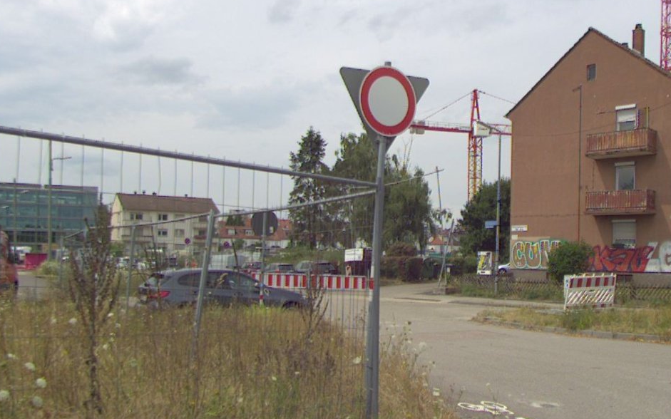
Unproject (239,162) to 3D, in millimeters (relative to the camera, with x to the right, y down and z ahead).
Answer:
(-574, -270, 4329)

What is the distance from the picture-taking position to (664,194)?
109ft

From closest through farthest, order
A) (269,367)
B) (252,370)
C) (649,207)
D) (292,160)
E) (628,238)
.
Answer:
(292,160), (269,367), (252,370), (649,207), (628,238)

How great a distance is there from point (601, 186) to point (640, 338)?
74.4ft

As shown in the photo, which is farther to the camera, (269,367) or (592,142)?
(592,142)

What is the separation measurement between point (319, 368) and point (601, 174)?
31880 mm

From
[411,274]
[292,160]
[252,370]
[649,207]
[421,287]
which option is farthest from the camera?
[411,274]

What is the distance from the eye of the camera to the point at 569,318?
1610cm

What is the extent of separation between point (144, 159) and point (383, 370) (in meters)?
4.01

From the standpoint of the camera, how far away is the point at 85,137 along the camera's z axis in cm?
380

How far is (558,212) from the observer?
3721cm

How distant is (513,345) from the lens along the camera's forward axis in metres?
13.6

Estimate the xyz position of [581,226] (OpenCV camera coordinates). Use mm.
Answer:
(12807, 827, 36208)

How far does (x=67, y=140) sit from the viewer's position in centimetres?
373

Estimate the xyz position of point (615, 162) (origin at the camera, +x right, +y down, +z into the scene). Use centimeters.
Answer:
(1411, -224, 3517)

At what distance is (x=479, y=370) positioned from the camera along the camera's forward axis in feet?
33.3

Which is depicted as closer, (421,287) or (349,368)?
(349,368)

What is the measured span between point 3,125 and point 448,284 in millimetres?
31320

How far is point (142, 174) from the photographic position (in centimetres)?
399

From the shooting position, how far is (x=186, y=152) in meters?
4.15

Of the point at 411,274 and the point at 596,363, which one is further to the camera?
the point at 411,274

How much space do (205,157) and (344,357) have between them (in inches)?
146

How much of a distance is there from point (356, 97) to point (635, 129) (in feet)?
101
